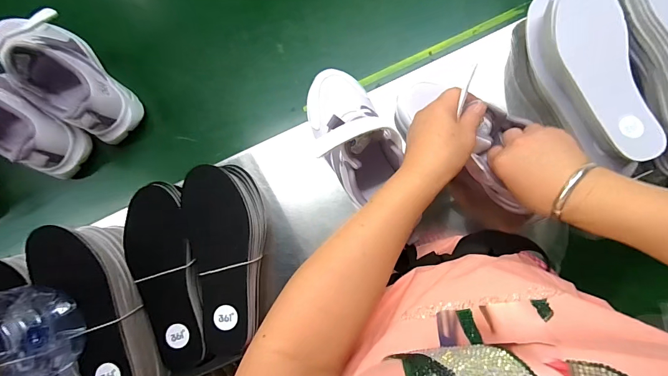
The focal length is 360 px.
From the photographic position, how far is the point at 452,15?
47.2 cm

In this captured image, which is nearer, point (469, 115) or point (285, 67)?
point (469, 115)

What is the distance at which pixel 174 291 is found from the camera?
17.54 inches

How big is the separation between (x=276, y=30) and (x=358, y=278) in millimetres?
367

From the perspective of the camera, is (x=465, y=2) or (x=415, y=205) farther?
(x=465, y=2)

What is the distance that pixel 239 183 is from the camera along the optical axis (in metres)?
0.420

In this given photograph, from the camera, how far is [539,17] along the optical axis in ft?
1.268

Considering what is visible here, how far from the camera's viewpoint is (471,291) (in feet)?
0.873

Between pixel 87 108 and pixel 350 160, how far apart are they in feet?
1.022

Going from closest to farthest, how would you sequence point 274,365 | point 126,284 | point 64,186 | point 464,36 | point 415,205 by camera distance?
point 274,365
point 415,205
point 126,284
point 464,36
point 64,186

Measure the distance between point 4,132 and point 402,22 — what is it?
533 millimetres

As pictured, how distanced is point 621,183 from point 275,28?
433 mm

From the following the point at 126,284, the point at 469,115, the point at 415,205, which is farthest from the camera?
the point at 126,284

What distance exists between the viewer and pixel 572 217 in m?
0.277

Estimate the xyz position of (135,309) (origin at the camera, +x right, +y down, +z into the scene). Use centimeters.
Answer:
(-22.3, 13.7, 41.4)

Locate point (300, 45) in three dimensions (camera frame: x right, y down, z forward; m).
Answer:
(-0.044, -0.191, 0.490)

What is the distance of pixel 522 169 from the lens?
0.303 meters

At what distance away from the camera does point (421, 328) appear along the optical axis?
254 mm

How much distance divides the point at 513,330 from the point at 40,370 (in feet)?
1.496

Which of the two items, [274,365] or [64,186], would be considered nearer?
[274,365]

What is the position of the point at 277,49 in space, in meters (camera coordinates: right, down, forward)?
(-0.075, -0.186, 0.492)

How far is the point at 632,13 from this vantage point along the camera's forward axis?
34.5cm

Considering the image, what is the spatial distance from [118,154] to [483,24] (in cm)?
53.2
